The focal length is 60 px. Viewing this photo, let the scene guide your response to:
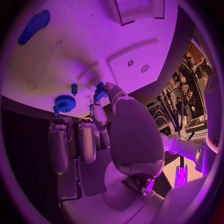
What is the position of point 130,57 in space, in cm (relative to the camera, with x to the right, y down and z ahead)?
(4.0, -8.4, 10.1)

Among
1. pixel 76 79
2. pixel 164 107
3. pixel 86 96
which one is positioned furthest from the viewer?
pixel 164 107

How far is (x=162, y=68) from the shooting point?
16.1cm

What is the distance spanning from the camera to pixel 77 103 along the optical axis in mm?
193

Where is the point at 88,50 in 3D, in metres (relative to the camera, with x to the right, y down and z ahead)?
(-0.035, -0.078, 0.079)

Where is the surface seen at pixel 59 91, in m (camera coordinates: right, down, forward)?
(-0.123, -0.039, 0.119)

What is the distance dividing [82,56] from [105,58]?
4.0 centimetres

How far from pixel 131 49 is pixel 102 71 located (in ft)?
0.221

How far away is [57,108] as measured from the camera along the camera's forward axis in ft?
0.496

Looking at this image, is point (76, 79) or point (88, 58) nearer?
point (88, 58)

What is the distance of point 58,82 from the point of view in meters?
0.098

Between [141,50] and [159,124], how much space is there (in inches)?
59.06

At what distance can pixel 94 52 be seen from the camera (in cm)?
8.3

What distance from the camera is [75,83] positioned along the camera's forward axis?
12.2 cm

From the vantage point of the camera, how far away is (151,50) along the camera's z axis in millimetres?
91

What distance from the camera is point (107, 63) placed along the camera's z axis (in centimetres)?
10.9

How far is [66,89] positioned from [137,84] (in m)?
0.210

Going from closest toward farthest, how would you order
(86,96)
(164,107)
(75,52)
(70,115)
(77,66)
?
(75,52) < (77,66) < (86,96) < (70,115) < (164,107)

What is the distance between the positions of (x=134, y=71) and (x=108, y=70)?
6.4 centimetres

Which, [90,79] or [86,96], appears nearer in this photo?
[90,79]

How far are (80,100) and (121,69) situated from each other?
140 mm

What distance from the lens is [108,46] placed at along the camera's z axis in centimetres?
8.3

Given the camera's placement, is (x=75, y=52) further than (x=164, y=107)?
No
